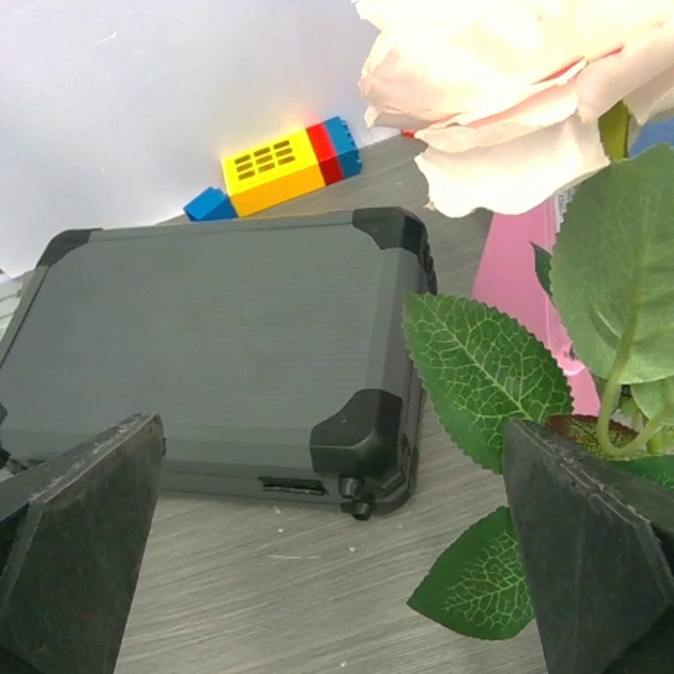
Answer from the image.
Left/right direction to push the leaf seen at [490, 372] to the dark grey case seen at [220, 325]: left.
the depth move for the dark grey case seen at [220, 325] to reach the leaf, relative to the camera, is closer
